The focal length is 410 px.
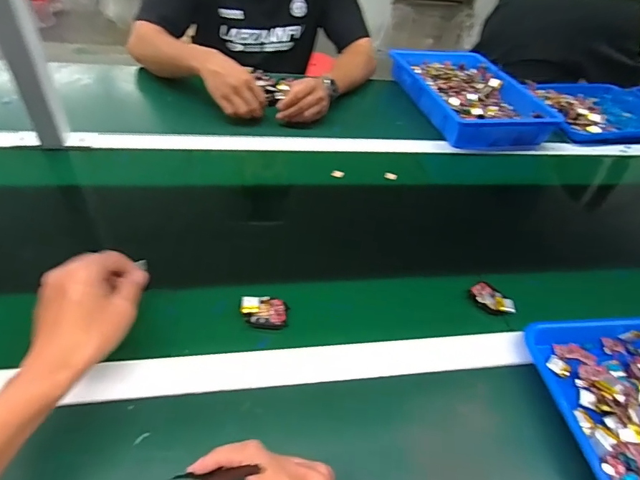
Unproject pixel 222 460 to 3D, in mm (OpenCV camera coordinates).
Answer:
(-69, 155, 288)

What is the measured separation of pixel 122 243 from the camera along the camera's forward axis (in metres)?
0.816

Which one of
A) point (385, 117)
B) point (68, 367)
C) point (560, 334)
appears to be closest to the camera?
point (68, 367)

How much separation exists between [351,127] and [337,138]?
0.216 ft

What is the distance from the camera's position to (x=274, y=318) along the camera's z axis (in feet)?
1.552

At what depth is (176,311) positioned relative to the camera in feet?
1.458

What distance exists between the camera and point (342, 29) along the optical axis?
103.7cm

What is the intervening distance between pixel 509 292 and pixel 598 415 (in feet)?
0.762

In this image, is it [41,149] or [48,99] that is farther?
[41,149]

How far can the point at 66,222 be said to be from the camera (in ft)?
2.418

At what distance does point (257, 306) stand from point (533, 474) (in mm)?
323

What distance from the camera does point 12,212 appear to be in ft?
2.197

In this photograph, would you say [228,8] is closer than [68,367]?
No

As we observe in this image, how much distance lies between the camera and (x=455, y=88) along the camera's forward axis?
93.1cm

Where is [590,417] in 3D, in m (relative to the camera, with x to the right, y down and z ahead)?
(0.281, 0.184, 0.423)

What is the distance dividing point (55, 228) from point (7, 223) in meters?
0.071

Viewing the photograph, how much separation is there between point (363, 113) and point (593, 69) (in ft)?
2.558

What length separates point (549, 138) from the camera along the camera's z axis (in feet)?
2.784

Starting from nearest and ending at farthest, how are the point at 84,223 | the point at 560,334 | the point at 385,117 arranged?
the point at 560,334 → the point at 84,223 → the point at 385,117

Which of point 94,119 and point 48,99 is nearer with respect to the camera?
point 48,99

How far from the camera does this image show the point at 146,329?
1.396 feet

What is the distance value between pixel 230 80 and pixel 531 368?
0.648m

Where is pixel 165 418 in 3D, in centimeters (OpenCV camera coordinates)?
(-14.6, 16.9, 38.6)
